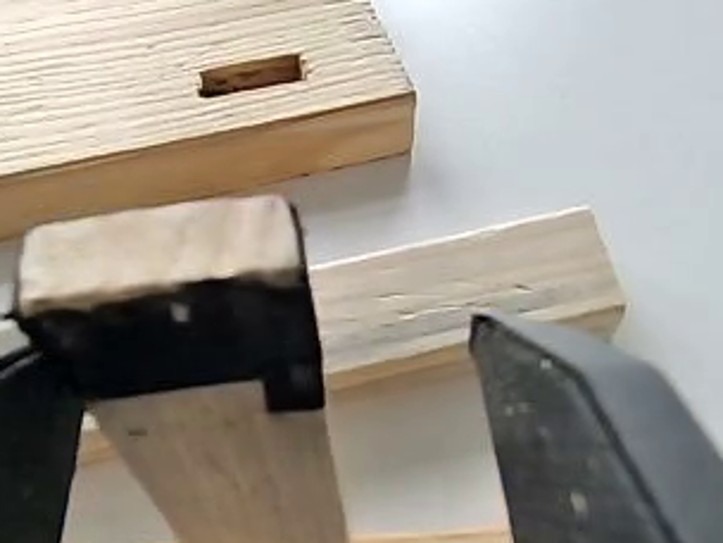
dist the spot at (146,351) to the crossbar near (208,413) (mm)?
13

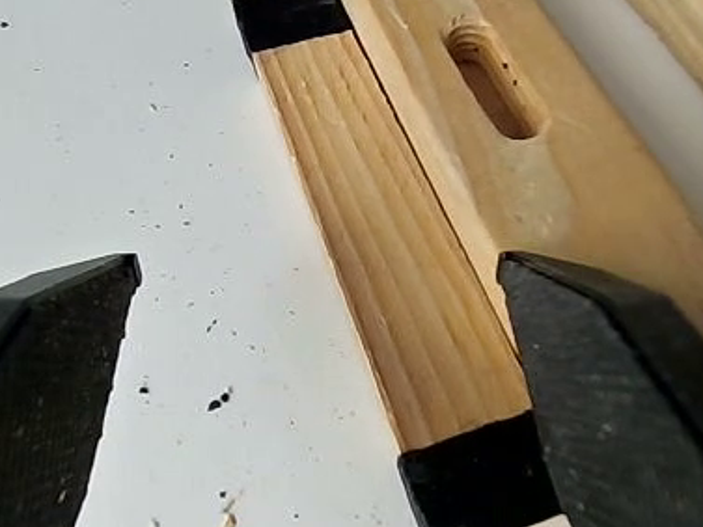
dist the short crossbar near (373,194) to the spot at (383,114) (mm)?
21

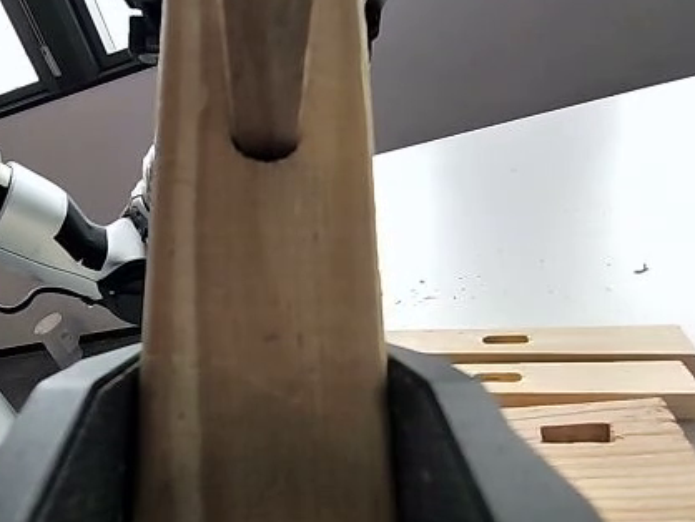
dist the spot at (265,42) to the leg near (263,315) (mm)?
42

